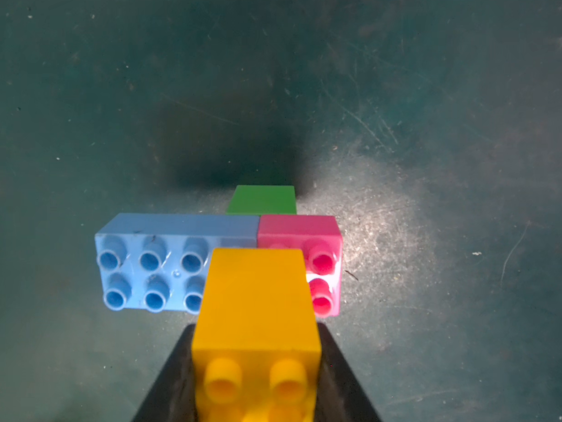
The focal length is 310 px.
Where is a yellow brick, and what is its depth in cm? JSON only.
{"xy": [256, 349], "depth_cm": 7.4}
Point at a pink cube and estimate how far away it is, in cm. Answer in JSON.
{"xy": [311, 233], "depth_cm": 11.5}
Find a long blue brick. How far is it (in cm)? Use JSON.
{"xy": [153, 248], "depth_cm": 11.9}
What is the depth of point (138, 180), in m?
0.18
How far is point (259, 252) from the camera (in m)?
0.10
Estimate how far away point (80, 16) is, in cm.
16.5
